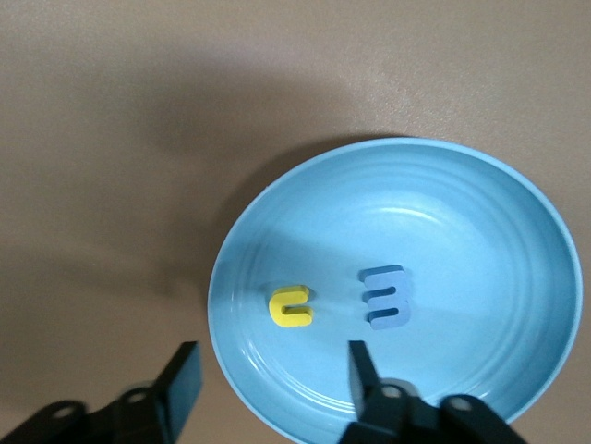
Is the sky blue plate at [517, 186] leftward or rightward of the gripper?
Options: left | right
right

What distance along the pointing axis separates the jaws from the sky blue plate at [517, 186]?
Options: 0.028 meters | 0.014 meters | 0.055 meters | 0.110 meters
0.014 meters

